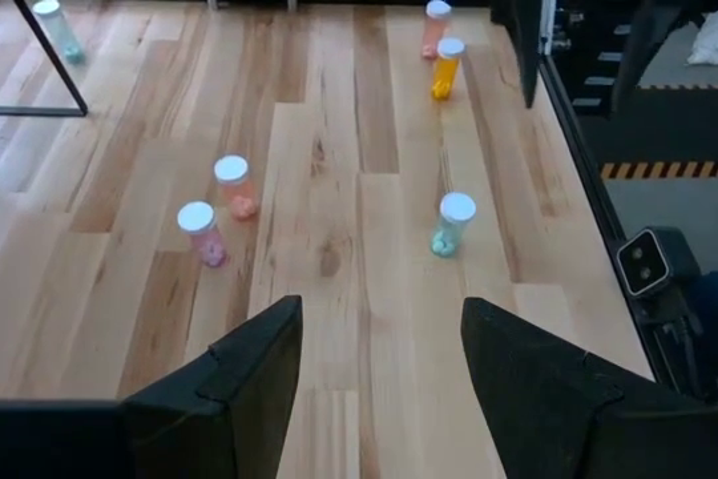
- Tell me the along-axis distance from the gripper's tips to the pink medicine bottle at (196, 217). Report lengths in centimetres. No need to be exact.
- 21 centimeters
- I'm aiming for the pink medicine bottle at (196, 217): left or right from here?
- Left
